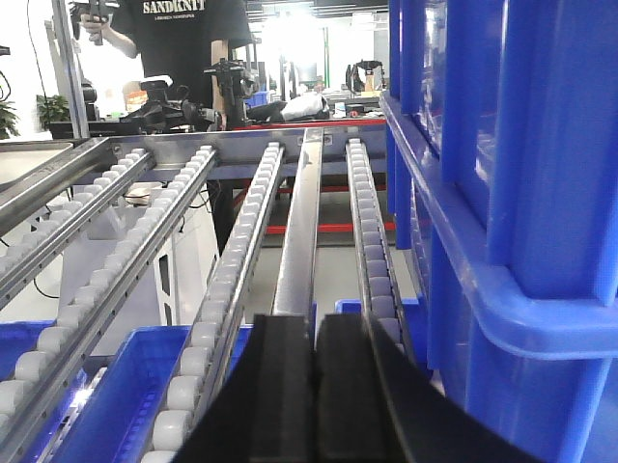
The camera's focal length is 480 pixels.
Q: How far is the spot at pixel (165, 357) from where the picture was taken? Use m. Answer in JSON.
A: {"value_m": 1.116}
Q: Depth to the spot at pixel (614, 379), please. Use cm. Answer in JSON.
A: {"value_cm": 17.1}
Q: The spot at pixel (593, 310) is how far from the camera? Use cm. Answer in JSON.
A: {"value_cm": 18.0}
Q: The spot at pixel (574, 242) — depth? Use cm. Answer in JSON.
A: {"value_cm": 18.4}
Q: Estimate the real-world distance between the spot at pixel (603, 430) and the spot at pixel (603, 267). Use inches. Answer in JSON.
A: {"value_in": 3.4}
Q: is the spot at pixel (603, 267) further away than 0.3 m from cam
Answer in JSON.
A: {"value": false}
